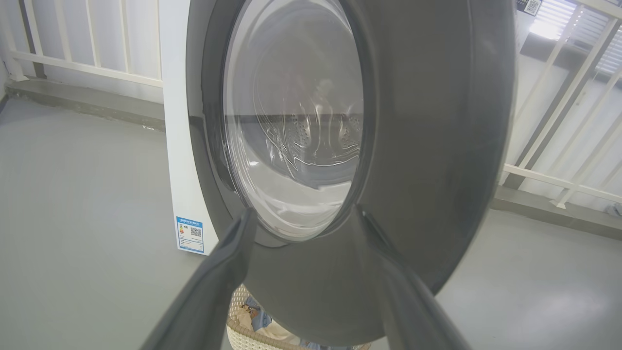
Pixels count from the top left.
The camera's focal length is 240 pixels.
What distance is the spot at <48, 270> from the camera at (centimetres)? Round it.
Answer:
53 cm
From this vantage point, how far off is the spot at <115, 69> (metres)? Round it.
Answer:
1.32 m
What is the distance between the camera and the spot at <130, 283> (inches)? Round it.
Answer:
22 in
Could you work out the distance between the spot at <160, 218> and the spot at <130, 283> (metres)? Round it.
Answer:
0.25 m
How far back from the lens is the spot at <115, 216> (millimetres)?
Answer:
730 mm
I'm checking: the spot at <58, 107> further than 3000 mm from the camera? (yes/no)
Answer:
No
